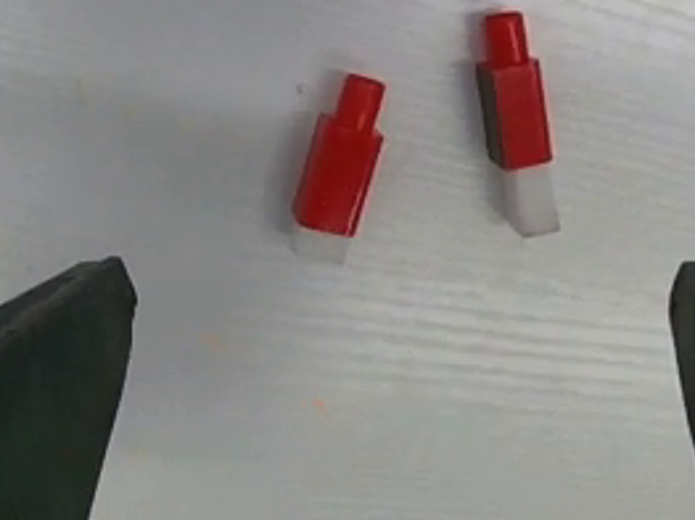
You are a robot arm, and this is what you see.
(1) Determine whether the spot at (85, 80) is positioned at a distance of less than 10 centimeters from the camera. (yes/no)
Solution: No.
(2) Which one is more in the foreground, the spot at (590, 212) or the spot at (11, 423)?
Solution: The spot at (11, 423).
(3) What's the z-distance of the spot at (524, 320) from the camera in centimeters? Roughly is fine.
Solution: Approx. 25 centimeters.
